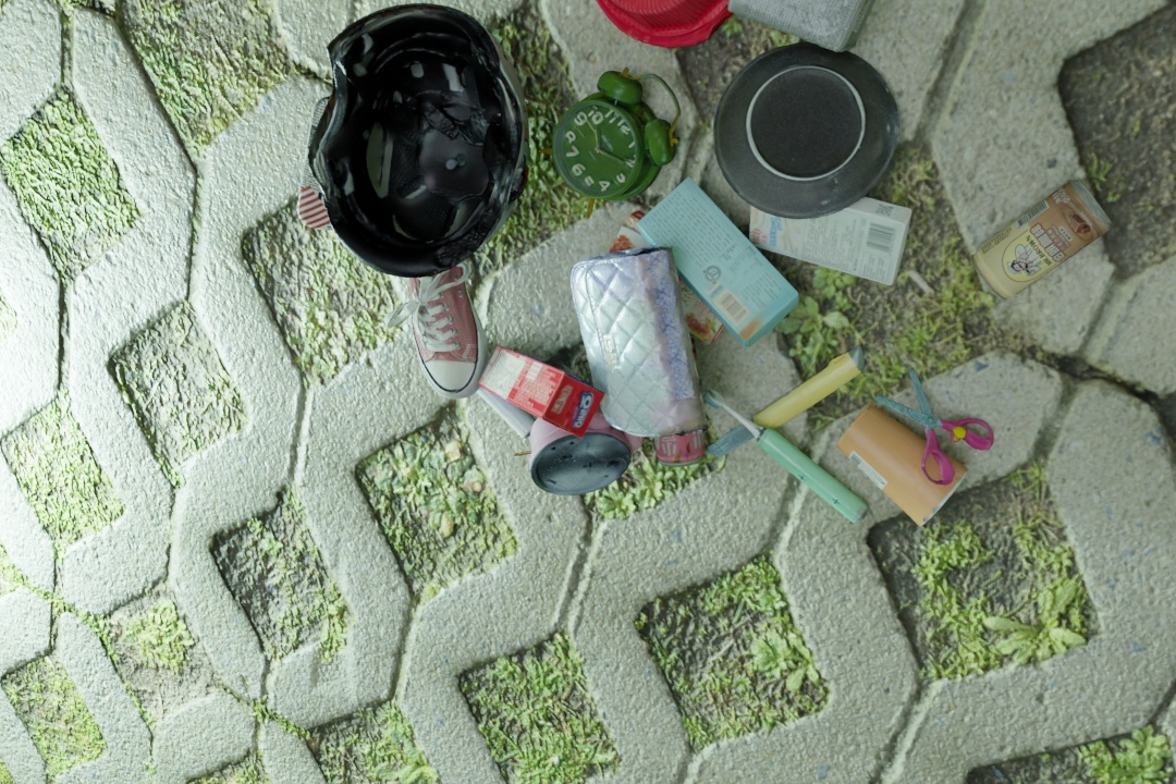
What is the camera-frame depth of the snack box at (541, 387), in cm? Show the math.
Edge pixels: (487, 364), (593, 415)
True size across the line of sight ≈ 13.2 cm
Size in pixels = √((593 − 487)² + (415 − 364)²) = 118 px
Focal length ≈ 1000 px
Depth = focal length × true size ÷ size in pixels = 1000 × 13.2 ÷ 118 = 111.9 cm
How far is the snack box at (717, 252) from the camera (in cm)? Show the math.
Edge pixels: (660, 200), (775, 326)
True size across the line of sight ≈ 17.7 cm
Size in pixels = √((775 − 660)² + (326 − 200)²) = 171 px
Depth = focal length × true size ÷ size in pixels = 1000 × 17.7 ÷ 171 = 103.5 cm
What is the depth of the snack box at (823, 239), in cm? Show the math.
Edge pixels: (751, 209), (904, 248)
True size across the line of sight ≈ 15.8 cm
Size in pixels = √((904 − 751)² + (248 − 209)²) = 158 px
Depth = focal length × true size ÷ size in pixels = 1000 × 15.8 ÷ 158 = 100.0 cm
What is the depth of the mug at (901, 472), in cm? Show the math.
Edge pixels: (853, 421), (947, 501)
True size across the line of sight ≈ 12.9 cm
Size in pixels = √((947 − 853)² + (501 − 421)²) = 123 px
Depth = focal length × true size ÷ size in pixels = 1000 × 12.9 ÷ 123 = 104.9 cm
